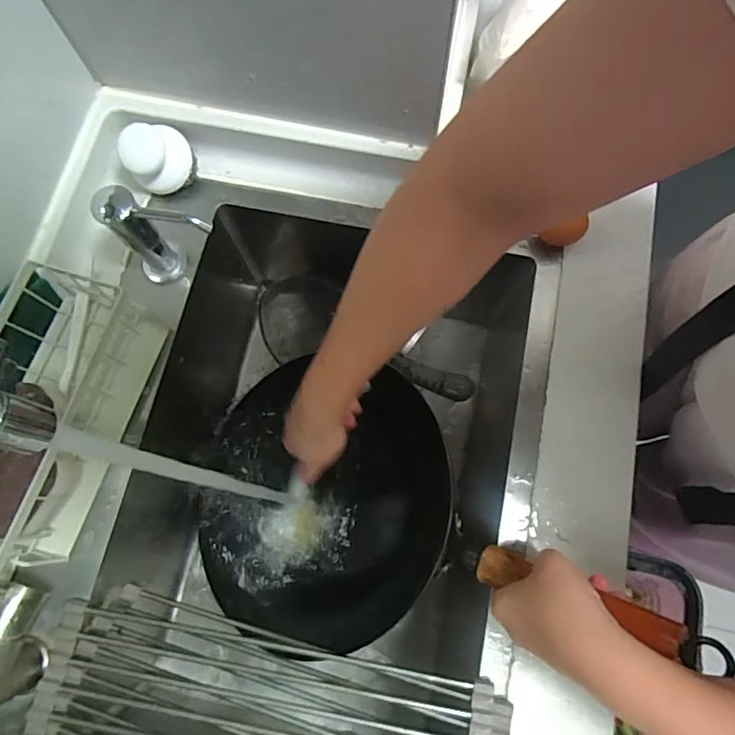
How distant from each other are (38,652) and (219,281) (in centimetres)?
48.2

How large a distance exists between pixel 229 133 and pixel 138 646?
19.71 inches

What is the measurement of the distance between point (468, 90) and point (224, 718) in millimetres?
643

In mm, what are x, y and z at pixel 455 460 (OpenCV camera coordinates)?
(117, 124, 658)

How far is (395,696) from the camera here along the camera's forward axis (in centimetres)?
41.2

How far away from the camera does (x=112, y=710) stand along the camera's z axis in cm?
41.1

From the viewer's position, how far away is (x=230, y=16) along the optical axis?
405 mm

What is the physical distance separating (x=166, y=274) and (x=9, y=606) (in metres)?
0.317

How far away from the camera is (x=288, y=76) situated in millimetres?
453

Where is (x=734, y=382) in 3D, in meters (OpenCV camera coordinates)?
(0.272, 0.011, 0.366)

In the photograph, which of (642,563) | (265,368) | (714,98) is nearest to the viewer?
(714,98)

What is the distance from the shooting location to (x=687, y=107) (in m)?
0.215

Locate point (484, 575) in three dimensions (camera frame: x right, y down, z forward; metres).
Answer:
(0.097, 0.173, 0.411)

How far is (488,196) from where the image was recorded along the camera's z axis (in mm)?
268

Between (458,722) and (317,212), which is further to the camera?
(317,212)

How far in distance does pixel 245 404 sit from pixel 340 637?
0.301 metres

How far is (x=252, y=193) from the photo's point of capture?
0.540 meters

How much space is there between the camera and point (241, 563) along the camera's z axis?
58.1cm

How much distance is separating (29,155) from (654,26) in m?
0.631

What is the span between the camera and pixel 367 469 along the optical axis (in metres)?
0.721

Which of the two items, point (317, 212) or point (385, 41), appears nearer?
point (385, 41)

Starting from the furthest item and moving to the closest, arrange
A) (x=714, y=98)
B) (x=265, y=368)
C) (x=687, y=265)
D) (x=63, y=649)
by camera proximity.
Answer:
(x=265, y=368)
(x=687, y=265)
(x=63, y=649)
(x=714, y=98)

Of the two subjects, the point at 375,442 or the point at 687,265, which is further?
the point at 375,442
